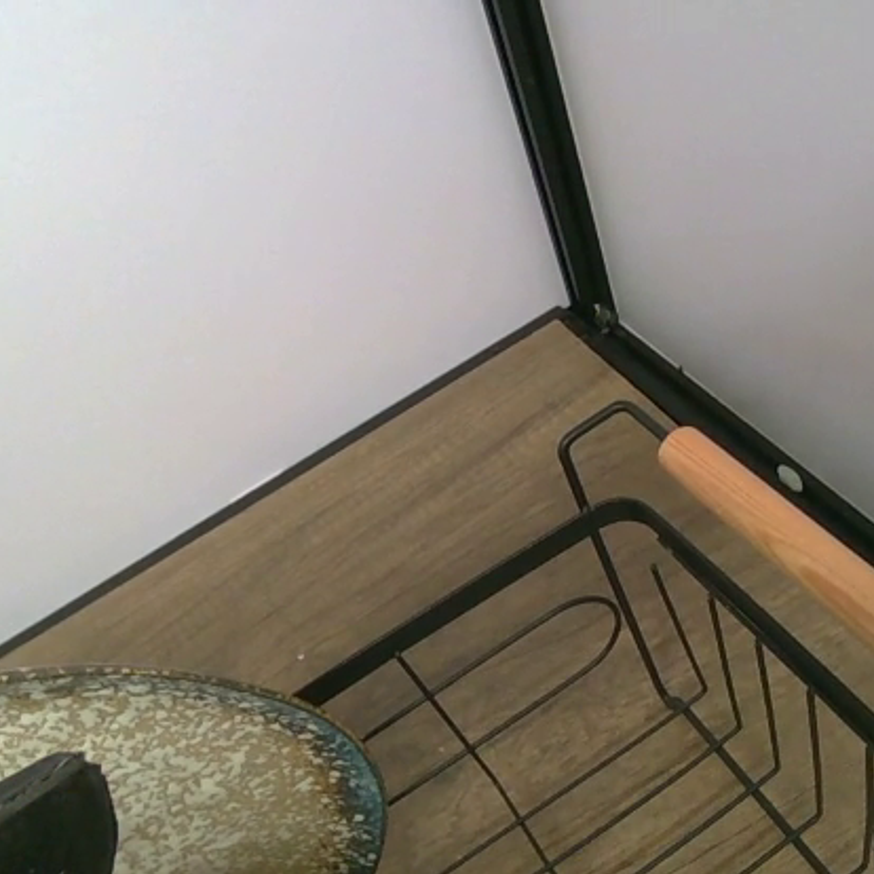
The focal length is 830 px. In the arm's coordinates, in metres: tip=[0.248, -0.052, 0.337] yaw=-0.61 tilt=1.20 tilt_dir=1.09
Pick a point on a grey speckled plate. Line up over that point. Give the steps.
Grey speckled plate: at (229, 807)
Spot straight below the gripper: below the picture
Offset right in the picture ≈ -0.168 m
Offset up in the picture ≈ 0.091 m
Picture right, in the arm's axes = (cos(yaw), sin(yaw)) = (cos(-0.61), sin(-0.61)) = (0.820, -0.573)
Picture up, in the arm's axes = (-sin(yaw), cos(yaw)) = (0.573, 0.820)
Move = offset right · picture right + offset up · picture up = -0.168 · (0.820, -0.573) + 0.091 · (0.573, 0.820) = (-0.086, 0.171) m
New position = tip + move = (0.248, -0.052) + (-0.086, 0.171) = (0.162, 0.119) m
Length of the move = √((-0.086)² + 0.171²) = 0.191 m
Already lined up (within 0.02 m)? 0.191 ≥ 0.02, so no
